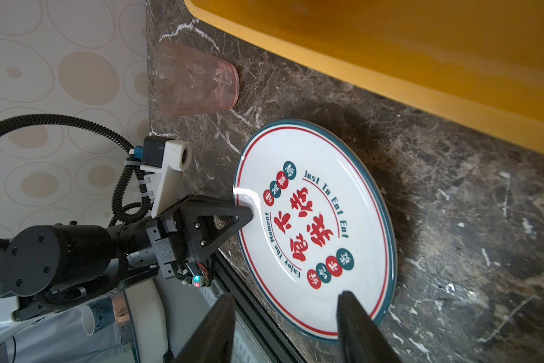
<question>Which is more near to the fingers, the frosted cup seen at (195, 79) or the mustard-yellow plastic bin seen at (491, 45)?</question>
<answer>the mustard-yellow plastic bin</answer>
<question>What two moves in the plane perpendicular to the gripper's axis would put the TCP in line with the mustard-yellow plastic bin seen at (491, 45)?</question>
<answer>11.0 cm right; 8.8 cm up</answer>
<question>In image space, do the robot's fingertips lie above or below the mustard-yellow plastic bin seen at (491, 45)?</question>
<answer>below</answer>
